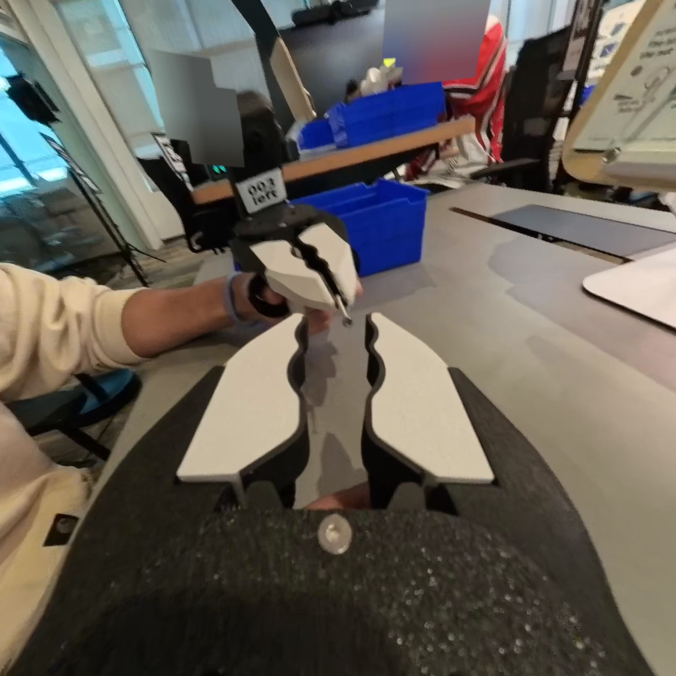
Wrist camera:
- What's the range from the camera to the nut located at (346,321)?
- 17 cm.
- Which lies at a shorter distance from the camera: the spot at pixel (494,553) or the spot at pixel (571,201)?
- The spot at pixel (494,553).
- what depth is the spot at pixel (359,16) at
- 297 cm.
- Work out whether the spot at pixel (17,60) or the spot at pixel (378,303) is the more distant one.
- The spot at pixel (17,60).
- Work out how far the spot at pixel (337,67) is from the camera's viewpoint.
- 313 cm.
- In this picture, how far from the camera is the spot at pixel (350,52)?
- 310 cm.
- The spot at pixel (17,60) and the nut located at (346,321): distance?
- 555 cm.
